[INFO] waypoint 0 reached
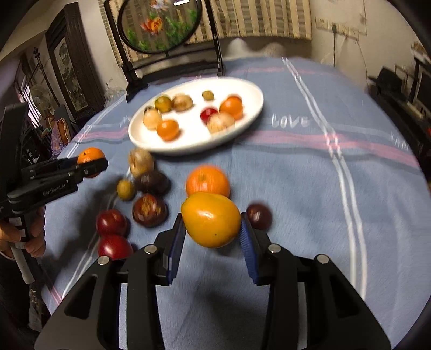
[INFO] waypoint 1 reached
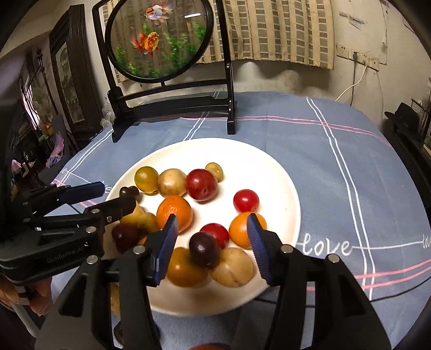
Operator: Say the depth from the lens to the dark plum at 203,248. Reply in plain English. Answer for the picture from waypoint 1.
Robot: Somewhere near 0.124 meters.
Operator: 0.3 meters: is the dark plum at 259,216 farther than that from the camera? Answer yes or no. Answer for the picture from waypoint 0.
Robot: no
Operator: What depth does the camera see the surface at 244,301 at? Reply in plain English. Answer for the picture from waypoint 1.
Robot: About 0.105 meters.
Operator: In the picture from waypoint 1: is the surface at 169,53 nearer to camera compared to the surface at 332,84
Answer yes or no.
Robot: yes
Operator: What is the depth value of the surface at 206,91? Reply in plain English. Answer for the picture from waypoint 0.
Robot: About 0.317 meters.
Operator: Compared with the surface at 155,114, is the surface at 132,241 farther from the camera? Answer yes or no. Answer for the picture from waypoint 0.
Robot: no
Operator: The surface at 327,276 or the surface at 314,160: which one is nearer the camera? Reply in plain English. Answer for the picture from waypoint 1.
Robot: I'd say the surface at 327,276.
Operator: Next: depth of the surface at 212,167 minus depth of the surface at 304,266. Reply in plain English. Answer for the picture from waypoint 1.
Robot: I'd say 0.170 meters.
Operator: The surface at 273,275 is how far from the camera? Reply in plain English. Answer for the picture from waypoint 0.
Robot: 0.063 meters or so.
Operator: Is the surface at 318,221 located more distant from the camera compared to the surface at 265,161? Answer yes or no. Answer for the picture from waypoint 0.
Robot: no
